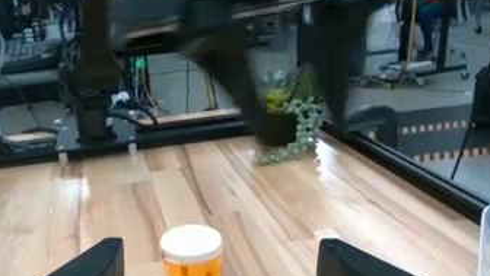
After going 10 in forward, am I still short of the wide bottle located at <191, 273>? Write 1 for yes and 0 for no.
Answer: 0
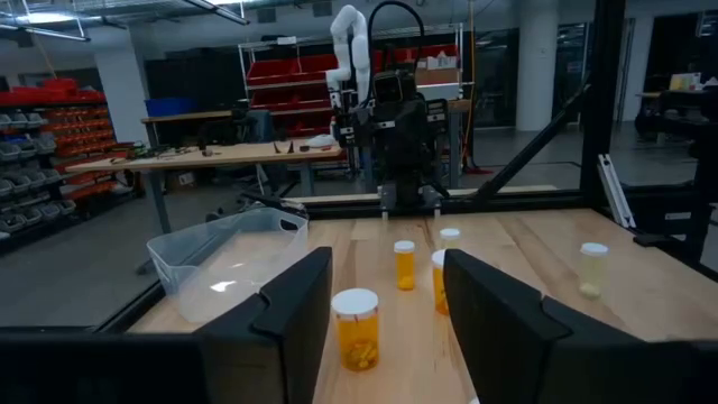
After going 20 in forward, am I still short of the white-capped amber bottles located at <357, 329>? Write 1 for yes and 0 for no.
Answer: 0
